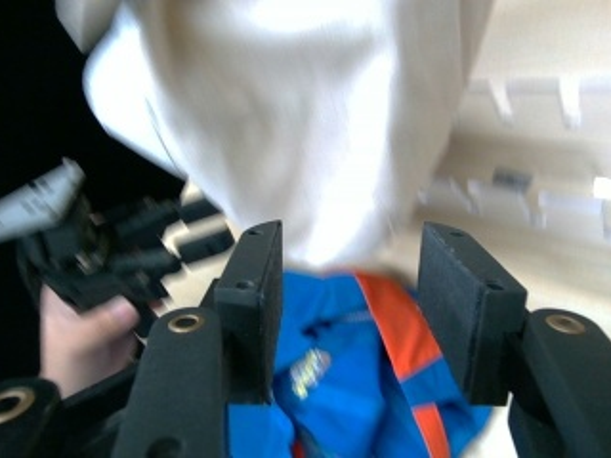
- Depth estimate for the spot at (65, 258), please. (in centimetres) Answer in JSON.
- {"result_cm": 28.8}
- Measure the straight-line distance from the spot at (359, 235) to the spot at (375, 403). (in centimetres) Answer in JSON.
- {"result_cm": 14.5}
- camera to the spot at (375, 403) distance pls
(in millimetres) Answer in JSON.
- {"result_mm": 266}
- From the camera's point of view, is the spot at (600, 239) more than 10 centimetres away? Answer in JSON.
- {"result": true}
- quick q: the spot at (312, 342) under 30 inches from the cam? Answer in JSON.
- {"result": true}
